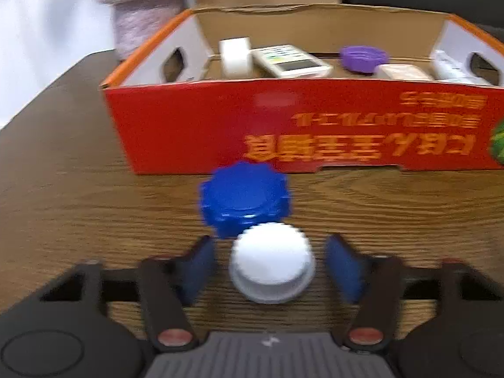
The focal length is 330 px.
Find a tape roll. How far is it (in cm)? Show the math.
Pixel: (235, 56)
Edges: (220, 61), (251, 57)
Apparent size = sqrt((251 - 220)^2 + (61 - 57)^2) = 31 px
True size ≈ 3.1 cm
Depth = focal length * true size / apparent size = 330 * 3.1 / 31 = 33.0 cm
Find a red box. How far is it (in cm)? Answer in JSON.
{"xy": [335, 128], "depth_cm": 19.3}
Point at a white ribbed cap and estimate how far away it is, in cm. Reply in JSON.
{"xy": [272, 268], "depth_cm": 13.7}
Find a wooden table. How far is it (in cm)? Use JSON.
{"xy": [55, 202], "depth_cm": 20.5}
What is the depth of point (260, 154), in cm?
20.8
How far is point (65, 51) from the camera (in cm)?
52.7
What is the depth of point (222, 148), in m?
0.205
